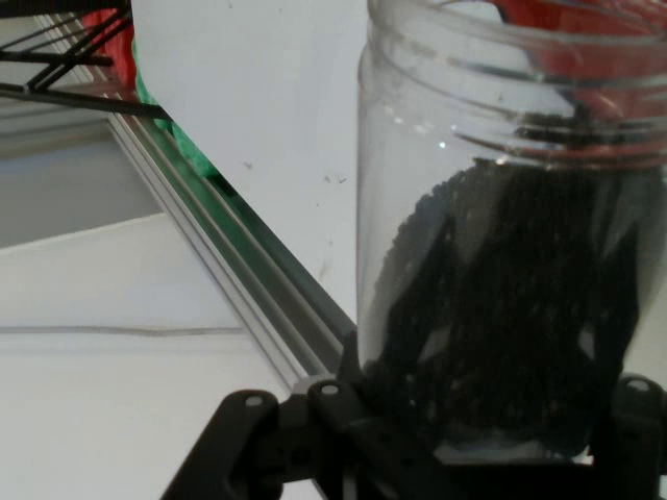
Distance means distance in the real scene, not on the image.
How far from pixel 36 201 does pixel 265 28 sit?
1.859 ft

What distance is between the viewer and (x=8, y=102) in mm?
1017

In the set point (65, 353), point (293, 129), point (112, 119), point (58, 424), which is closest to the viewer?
point (293, 129)

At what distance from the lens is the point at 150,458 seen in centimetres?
58.5

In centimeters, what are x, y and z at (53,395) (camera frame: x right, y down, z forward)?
(-27.9, 14.5, 63.3)

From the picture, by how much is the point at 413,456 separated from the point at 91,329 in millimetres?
665

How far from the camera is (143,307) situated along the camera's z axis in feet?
2.402

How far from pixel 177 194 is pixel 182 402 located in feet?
0.963

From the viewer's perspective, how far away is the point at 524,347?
0.123 m

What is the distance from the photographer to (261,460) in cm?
12.4

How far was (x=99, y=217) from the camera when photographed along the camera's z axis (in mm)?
861

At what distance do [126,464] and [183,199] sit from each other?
34.5cm

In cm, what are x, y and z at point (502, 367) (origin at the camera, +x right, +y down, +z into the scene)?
(3.3, 2.3, 12.4)

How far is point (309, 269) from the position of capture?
0.489m

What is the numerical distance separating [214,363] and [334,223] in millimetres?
308

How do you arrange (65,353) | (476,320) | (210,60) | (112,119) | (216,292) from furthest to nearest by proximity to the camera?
(112,119) → (216,292) → (65,353) → (210,60) → (476,320)

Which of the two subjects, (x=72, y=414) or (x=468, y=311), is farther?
(x=72, y=414)

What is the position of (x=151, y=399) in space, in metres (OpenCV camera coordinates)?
(-0.183, 0.151, 0.637)

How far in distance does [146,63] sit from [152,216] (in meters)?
0.226

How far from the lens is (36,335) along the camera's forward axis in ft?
2.265

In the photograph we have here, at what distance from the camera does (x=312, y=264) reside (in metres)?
0.481

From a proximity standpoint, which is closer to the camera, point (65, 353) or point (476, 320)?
point (476, 320)

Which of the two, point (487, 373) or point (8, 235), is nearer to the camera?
point (487, 373)
